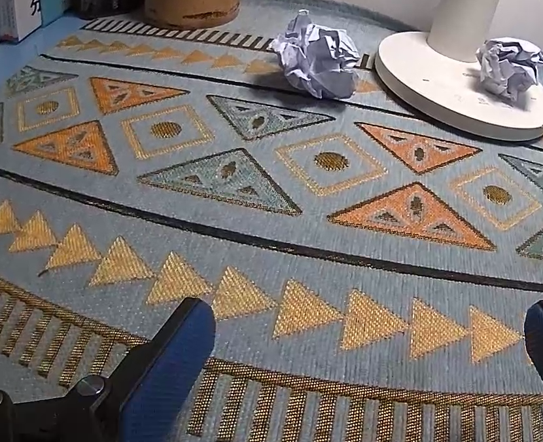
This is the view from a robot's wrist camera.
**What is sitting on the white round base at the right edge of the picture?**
A crumpled ball of paper

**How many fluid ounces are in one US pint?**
16 fluid ounces

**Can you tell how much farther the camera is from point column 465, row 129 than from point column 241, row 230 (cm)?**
5.9 centimeters.

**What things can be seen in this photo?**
Patterned cloth, crumpled paper balls, white round base, brown round object, gripper fingers

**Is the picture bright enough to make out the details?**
Yes, it's well lit

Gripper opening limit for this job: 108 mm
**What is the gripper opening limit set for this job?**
108 mm

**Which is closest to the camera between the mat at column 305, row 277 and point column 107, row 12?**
The mat at column 305, row 277.

